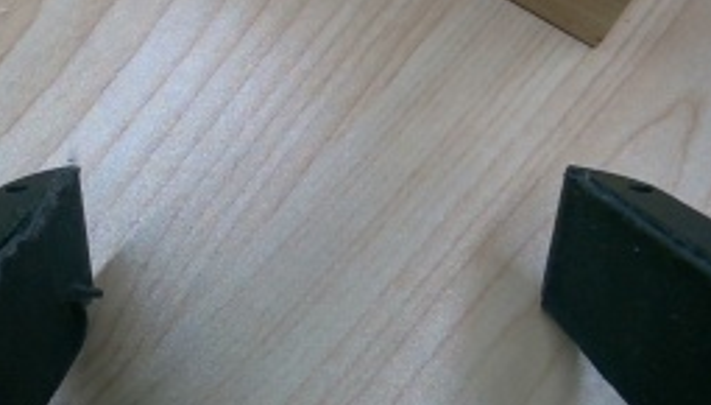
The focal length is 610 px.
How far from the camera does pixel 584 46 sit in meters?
0.132

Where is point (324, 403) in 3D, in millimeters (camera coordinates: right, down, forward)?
(-5, 31, 93)

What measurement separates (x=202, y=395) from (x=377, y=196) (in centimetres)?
4.6

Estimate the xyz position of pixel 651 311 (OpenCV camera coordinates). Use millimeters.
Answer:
(34, 13, 75)

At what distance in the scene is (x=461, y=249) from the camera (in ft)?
0.353

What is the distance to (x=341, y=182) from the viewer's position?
11.1 cm

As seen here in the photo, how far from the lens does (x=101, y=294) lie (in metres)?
0.095

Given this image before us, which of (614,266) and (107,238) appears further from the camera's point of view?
(107,238)

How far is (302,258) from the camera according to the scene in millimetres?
103

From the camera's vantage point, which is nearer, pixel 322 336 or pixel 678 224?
pixel 678 224

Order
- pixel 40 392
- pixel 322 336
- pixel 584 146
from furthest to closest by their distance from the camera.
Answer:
pixel 584 146 → pixel 322 336 → pixel 40 392

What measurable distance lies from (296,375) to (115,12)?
83mm

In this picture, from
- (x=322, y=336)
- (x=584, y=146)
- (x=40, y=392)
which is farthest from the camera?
(x=584, y=146)

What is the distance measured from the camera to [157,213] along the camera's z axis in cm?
10.4

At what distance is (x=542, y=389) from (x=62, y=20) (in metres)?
0.114

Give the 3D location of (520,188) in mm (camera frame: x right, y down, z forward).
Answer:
(29, -2, 115)

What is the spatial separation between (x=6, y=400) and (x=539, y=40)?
4.59 inches

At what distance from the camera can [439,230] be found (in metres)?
0.109

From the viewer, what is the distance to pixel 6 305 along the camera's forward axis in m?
0.061

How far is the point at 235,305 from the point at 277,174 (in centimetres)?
2.6

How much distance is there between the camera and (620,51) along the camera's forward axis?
0.132 meters

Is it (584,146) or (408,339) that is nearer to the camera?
(408,339)
